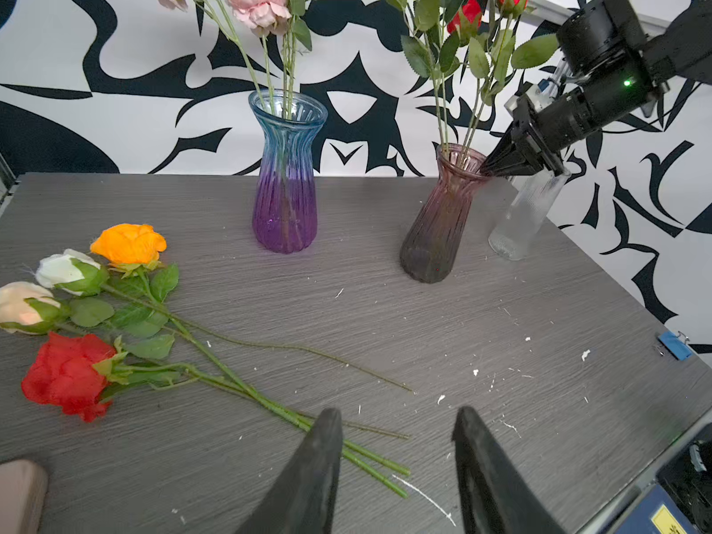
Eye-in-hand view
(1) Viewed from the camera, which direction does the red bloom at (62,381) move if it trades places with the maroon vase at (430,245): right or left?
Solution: right
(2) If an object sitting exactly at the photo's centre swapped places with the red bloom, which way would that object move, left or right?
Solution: left
